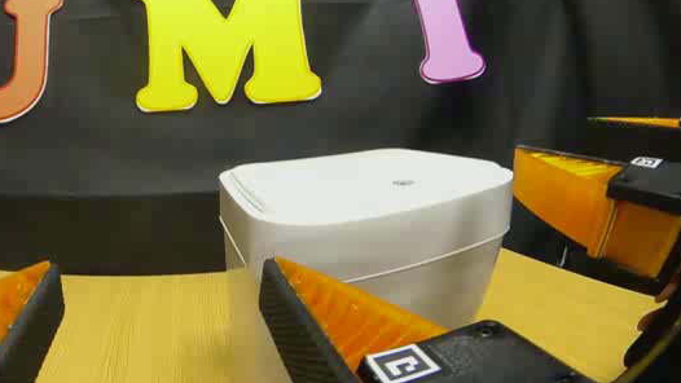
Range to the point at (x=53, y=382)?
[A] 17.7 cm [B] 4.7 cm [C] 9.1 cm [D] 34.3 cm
[D]
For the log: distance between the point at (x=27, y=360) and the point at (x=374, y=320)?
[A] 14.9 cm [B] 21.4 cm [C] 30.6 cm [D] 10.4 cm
[D]
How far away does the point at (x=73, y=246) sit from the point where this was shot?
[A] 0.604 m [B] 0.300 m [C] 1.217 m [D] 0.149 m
[A]
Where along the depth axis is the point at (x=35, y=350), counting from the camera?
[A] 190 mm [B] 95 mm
[B]
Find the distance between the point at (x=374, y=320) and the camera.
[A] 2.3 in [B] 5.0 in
[B]
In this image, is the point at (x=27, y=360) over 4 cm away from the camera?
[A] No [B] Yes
[B]
